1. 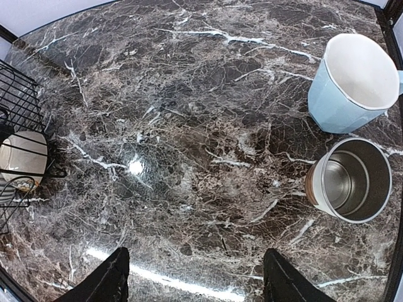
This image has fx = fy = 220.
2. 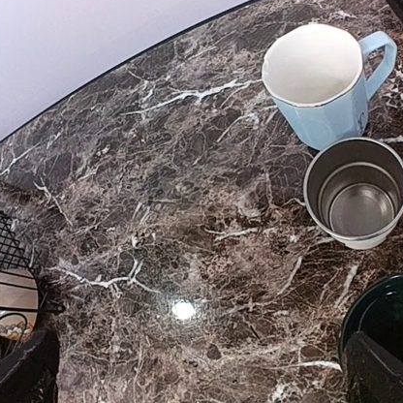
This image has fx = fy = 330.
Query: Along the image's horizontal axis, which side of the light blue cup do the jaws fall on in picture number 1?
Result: left
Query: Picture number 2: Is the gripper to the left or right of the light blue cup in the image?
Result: left
